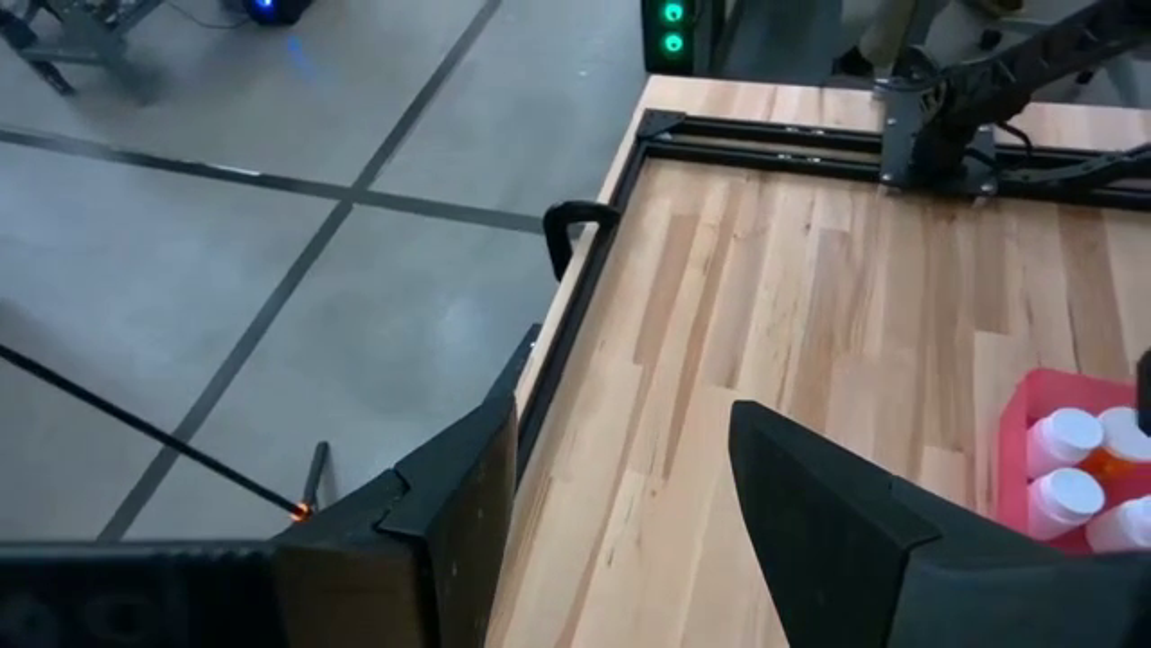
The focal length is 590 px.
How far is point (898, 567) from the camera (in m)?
0.06
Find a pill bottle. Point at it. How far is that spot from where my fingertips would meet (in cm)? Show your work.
Where the fingertips would meet: pixel (633, 430), depth ≈ 11.0 cm
Pill bottle: pixel (1065, 494), depth ≈ 44.2 cm
Ahead = object depth − fingertip depth = 44.2 − 11.0 = 33.2 cm
Right of the fingertips ≈ 36.3 cm
Down from the fingertips ≈ 10.8 cm
Straight-line distance = √(ahead² + right² + down²) = √(33.2² + 36.3² + 10.8²) = 50.4 cm
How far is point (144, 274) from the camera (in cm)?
209.1
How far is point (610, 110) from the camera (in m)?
2.28
